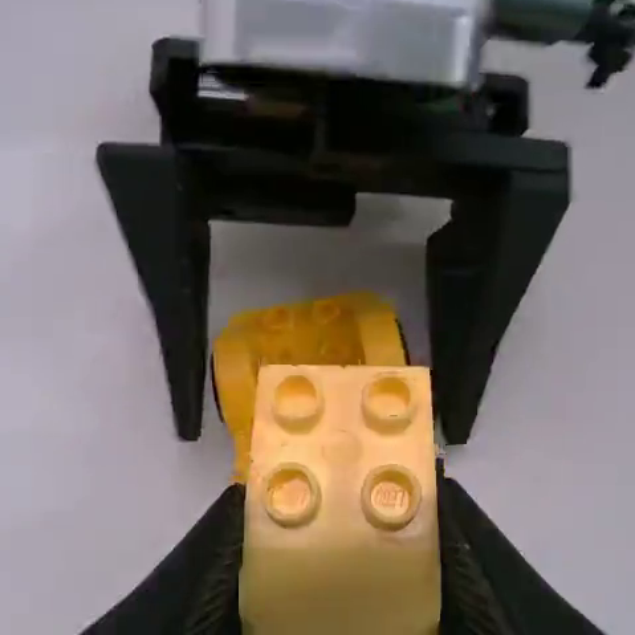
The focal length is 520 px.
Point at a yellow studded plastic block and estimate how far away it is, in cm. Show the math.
Location: (342, 558)
Edge pixels: (247, 500), (435, 500)
Apparent size = 435 - 247 = 188 px
Physical size ≈ 3.0 cm
Distance = focal length × physical size / apparent size = 520 × 3.0 / 188 = 8.3 cm
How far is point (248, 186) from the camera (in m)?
0.160
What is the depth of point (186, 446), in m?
0.172
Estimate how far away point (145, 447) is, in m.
0.172
